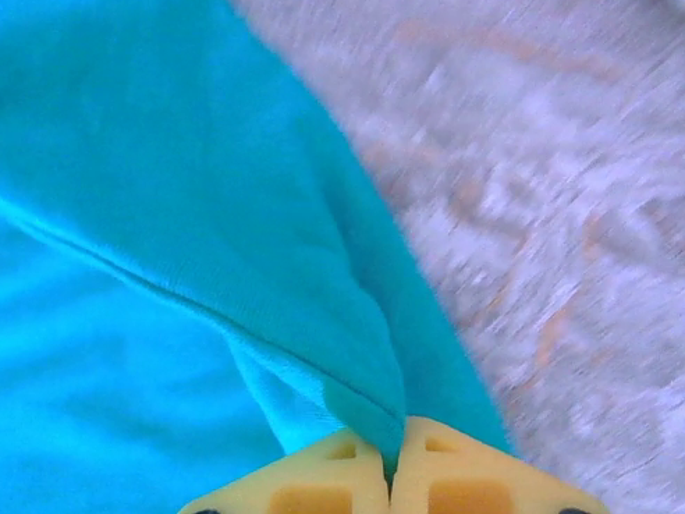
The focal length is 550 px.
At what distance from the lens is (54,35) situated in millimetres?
146

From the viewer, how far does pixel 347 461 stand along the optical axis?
0.08 meters

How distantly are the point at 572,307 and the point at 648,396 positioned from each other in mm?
35

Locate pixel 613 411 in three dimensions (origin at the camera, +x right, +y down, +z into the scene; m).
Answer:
(0.079, 0.045, 0.153)

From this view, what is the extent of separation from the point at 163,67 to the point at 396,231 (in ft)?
0.25

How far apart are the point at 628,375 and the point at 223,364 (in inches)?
4.55

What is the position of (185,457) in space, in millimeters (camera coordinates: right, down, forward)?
(-43, 56, 155)

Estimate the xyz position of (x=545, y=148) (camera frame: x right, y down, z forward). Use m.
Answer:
(0.057, -0.030, 0.147)

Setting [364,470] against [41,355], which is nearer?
[364,470]

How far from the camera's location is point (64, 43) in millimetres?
147

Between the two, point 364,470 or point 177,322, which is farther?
point 177,322

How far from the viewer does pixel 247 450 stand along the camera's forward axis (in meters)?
0.15

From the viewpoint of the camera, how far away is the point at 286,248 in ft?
0.45

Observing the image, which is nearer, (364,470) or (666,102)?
(364,470)

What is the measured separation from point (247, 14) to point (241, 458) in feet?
0.40

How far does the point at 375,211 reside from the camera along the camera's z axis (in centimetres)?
14.6

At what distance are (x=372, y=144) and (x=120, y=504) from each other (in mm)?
123

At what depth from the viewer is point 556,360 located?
0.15m

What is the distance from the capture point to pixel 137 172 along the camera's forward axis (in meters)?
0.14

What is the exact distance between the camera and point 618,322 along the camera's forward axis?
0.15 meters

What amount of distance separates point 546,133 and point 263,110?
0.255 ft
